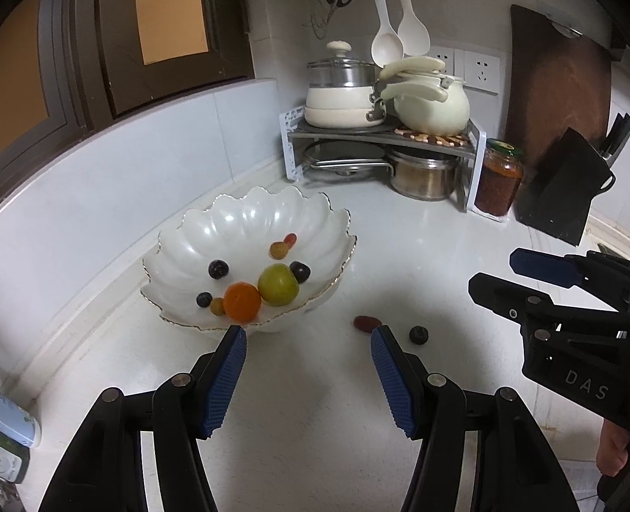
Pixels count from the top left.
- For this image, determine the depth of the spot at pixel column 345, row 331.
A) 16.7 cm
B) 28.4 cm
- B
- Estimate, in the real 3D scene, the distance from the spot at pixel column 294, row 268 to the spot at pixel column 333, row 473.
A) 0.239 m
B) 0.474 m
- A
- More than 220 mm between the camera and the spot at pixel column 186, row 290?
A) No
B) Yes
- B
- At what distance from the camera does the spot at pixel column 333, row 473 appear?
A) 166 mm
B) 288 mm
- A
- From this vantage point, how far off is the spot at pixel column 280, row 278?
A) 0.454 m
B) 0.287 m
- B
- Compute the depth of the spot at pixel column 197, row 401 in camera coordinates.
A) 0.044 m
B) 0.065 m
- B
